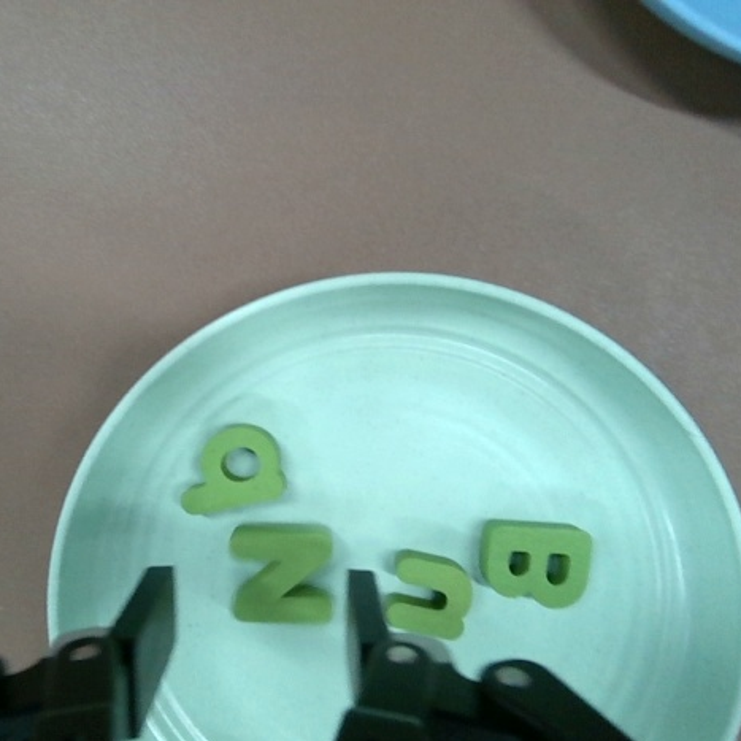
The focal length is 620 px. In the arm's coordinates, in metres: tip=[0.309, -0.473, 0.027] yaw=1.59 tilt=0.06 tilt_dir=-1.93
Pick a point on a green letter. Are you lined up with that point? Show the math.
Green letter: at (295, 551)
Going straight down, the gripper lands at: (269, 585)
Offset right in the picture ≈ 0.008 m
Offset up in the picture ≈ 0.010 m
Picture right, in the arm's axes = (cos(yaw), sin(yaw)) = (cos(1.59), sin(1.59)) = (-0.019, 1.000)
Picture up, in the arm's axes = (-sin(yaw), cos(yaw)) = (-1.000, -0.019)
Move = offset right × picture right + offset up × picture up = 0.008 × (-0.019, 1.000) + 0.010 × (-1.000, -0.019) = (-0.010, 0.008) m
Target = tip + move = (0.309, -0.473) + (-0.010, 0.008) = (0.299, -0.465) m
Distance to move = √((-0.010)² + 0.008²) = 0.013 m
Lined up (within 0.02 m)? 0.013 < 0.02, so yes
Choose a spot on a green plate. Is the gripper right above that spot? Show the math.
Green plate: at (432, 405)
Going straight down, the gripper lands at: (269, 585)
Offset right in the picture ≈ 0.050 m
Offset up in the picture ≈ 0.054 m
Picture right, in the arm's axes = (cos(yaw), sin(yaw)) = (cos(1.59), sin(1.59)) = (-0.019, 1.000)
Picture up, in the arm's axes = (-sin(yaw), cos(yaw)) = (-1.000, -0.019)
Move = offset right × picture right + offset up × picture up = 0.050 × (-0.019, 1.000) + 0.054 × (-1.000, -0.019) = (-0.055, 0.049) m
Target = tip + move = (0.309, -0.473) + (-0.055, 0.049) = (0.254, -0.424) m
Distance to move = √((-0.055)² + 0.049²) = 0.074 m
Lined up (within 0.02 m)? 0.074 ≥ 0.02, so no
